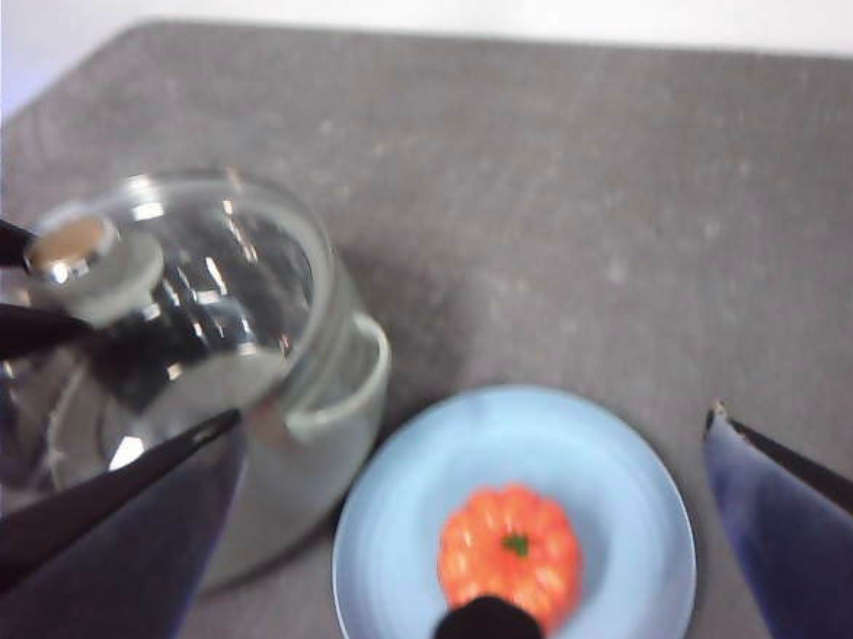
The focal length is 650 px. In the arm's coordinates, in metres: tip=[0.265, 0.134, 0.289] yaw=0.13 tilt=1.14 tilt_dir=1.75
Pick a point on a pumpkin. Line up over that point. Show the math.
Pumpkin: at (510, 550)
Spot straight below the gripper: below the image
Offset right in the image ≈ -0.004 m
Offset up in the image ≈ 0.064 m
Image right, in the arm's axes = (cos(yaw), sin(yaw)) = (cos(0.13), sin(0.13)) = (0.992, 0.130)
Image up, in the arm's axes = (-sin(yaw), cos(yaw)) = (-0.130, 0.992)
Move = offset right × image right + offset up × image up = -0.004 × (0.992, 0.130) + 0.064 × (-0.130, 0.992) = (-0.012, 0.063) m
New position = tip + move = (0.265, 0.134) + (-0.012, 0.063) = (0.253, 0.197) m
Distance to move = √((-0.012)² + 0.063²) = 0.064 m
Lined up to begin with (within 0.02 m)? 0.064 ≥ 0.02, so no
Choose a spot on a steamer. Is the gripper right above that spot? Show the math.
Steamer: at (313, 435)
Spot straight below the gripper: below the image
Offset right in the image ≈ -0.099 m
Offset up in the image ≈ 0.106 m
Image right, in the arm's axes = (cos(yaw), sin(yaw)) = (cos(0.13), sin(0.13)) = (0.992, 0.130)
Image up, in the arm's axes = (-sin(yaw), cos(yaw)) = (-0.130, 0.992)
Move = offset right × image right + offset up × image up = -0.099 × (0.992, 0.130) + 0.106 × (-0.130, 0.992) = (-0.112, 0.092) m
New position = tip + move = (0.265, 0.134) + (-0.112, 0.092) = (0.153, 0.226) m
Distance to move = √((-0.112)² + 0.092²) = 0.145 m
Lined up (within 0.02 m)? 0.145 ≥ 0.02, so no
